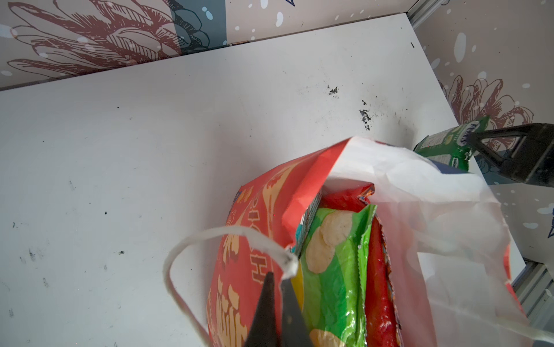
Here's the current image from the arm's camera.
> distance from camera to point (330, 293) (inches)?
6.3in
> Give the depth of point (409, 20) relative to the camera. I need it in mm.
578mm
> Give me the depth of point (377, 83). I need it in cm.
46.7cm
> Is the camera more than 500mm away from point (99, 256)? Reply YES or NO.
NO
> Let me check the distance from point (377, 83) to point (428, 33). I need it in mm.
290mm
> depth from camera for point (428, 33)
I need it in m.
0.570m
